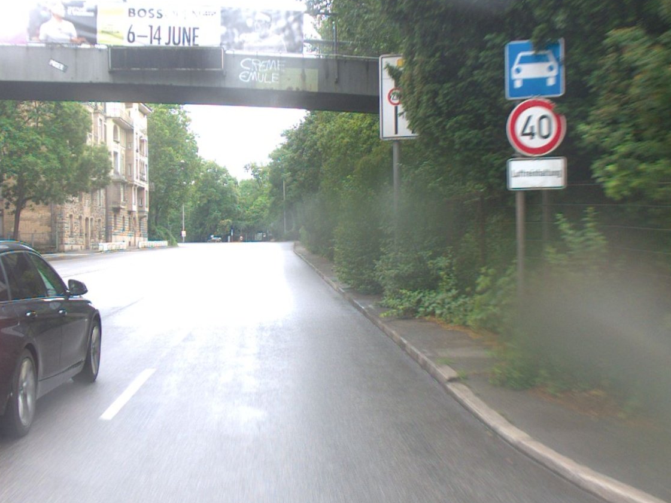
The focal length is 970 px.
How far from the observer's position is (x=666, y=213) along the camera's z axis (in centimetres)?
952

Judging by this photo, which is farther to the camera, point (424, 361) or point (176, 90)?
point (176, 90)

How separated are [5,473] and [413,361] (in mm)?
6762

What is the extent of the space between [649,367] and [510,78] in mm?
3591

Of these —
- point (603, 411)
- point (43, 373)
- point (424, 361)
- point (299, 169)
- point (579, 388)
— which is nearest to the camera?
point (43, 373)

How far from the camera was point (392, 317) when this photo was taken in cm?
1639

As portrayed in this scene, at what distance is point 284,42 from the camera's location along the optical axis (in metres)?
21.5

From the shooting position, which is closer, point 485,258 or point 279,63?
point 485,258

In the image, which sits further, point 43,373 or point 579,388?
point 579,388

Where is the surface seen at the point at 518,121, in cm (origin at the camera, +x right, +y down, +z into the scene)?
(198, -135, 1057)

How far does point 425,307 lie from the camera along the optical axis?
16458 mm

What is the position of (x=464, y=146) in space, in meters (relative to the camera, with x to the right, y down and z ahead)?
(1.54, -1.20, 11.64)

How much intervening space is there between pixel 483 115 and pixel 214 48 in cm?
1069

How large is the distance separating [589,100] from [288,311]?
396 inches

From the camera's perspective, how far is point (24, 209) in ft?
249

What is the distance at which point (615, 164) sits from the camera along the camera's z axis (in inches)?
371

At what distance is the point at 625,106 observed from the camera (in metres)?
9.81

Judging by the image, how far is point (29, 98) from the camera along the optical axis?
2277 cm

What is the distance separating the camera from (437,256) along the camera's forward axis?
17570 millimetres

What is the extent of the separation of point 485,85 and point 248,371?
4.26 meters

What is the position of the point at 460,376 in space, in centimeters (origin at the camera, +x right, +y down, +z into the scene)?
(129, 123, 1009)

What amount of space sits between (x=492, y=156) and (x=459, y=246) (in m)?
4.45

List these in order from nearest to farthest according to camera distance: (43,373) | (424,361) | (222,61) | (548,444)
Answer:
(548,444) → (43,373) → (424,361) → (222,61)
